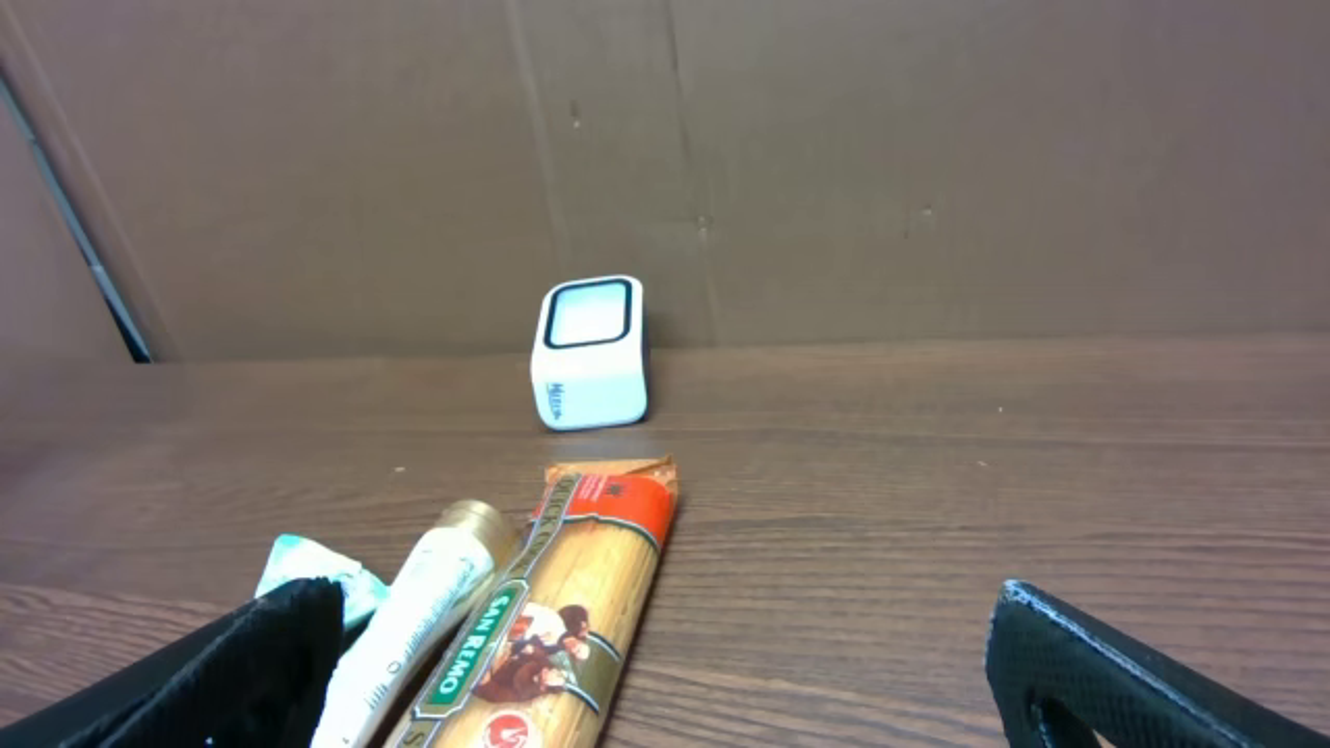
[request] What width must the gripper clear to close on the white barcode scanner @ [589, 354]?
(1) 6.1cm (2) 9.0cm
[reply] 2
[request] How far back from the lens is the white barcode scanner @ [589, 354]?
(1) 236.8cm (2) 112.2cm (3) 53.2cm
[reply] 3
